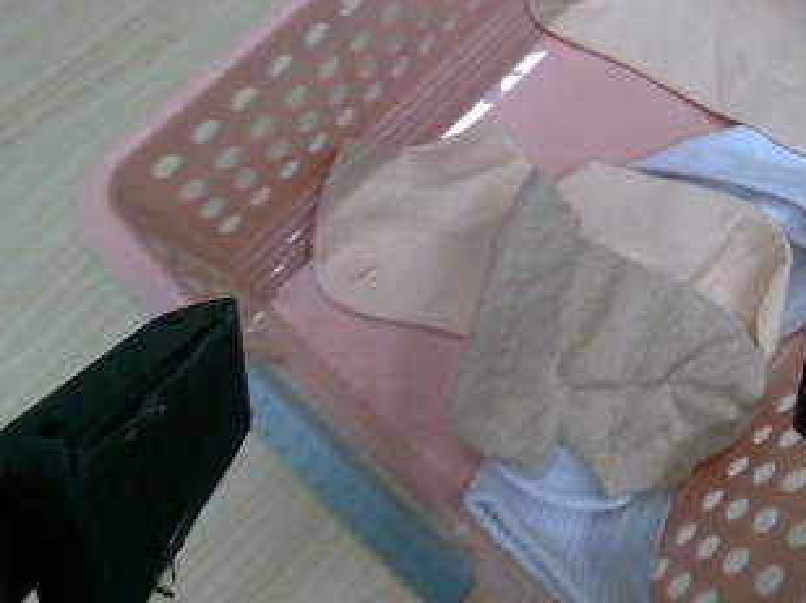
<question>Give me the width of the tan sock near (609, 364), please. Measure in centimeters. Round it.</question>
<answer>I'd put it at 10cm.</answer>
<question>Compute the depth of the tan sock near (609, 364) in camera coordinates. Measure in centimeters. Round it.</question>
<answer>Somewhere near 19cm.</answer>
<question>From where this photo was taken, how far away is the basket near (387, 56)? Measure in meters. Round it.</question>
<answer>Somewhere near 0.21m.</answer>
